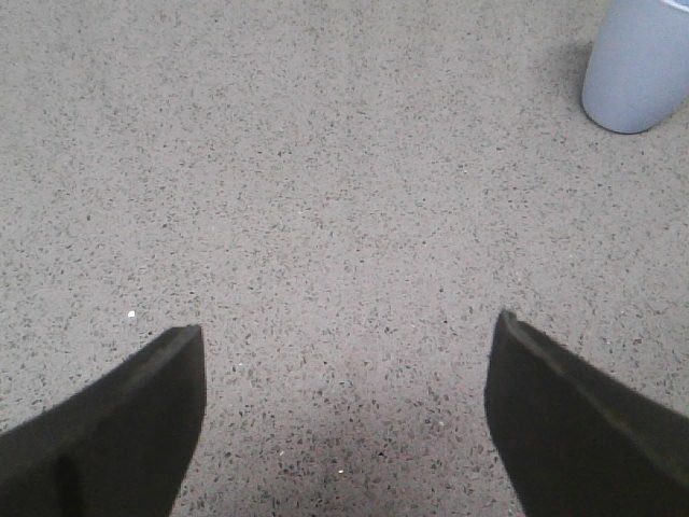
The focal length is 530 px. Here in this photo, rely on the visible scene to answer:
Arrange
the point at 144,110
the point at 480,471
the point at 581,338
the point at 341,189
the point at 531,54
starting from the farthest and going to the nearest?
the point at 531,54, the point at 144,110, the point at 341,189, the point at 581,338, the point at 480,471

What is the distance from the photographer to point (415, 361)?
28.7 cm

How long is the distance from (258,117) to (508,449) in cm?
31.6

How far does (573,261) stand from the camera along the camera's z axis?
31.9 cm

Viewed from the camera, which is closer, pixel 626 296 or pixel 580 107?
pixel 626 296

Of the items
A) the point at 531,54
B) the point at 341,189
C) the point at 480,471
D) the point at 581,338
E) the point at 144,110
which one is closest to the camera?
the point at 480,471

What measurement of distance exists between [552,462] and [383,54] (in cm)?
37.0

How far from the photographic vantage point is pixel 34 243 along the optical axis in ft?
1.062

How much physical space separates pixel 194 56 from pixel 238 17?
0.055m

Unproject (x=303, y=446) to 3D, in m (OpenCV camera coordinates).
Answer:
(-0.021, 0.106, 0.264)

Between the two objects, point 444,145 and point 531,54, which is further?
point 531,54

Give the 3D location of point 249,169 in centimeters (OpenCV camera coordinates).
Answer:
(-6.5, -4.4, 35.4)

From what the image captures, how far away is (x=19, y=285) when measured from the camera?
30.9cm

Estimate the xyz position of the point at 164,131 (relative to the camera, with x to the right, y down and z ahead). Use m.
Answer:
(-0.127, -0.072, 0.370)

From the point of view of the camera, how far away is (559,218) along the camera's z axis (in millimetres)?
335

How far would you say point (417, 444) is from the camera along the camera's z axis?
0.870ft

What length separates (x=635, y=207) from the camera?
1.114 ft

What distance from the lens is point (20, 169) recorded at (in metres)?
0.353

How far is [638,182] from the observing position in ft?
1.147

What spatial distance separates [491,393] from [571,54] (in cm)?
37.6

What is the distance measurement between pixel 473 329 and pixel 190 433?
0.219m

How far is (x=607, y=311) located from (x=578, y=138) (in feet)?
0.426

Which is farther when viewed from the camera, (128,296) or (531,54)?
(531,54)
